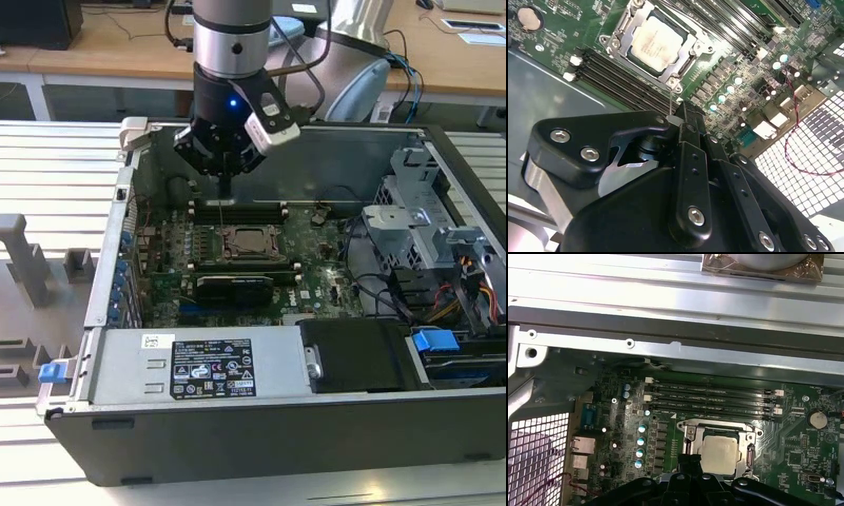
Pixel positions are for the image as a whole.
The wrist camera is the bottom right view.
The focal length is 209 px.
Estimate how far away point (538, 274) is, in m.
0.284
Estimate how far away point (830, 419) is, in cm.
24.6
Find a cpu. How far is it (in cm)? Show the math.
Position in the image: (720, 451)
Edge pixels: (701, 453), (738, 456)
Apparent size = sqrt((738 - 701)^2 + (456 - 453)^2) = 37 px
Real size ≈ 4.3 cm
Distance = focal length * real size / apparent size = 209 * 4.3 / 37 = 24.3 cm
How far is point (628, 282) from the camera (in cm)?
28.2
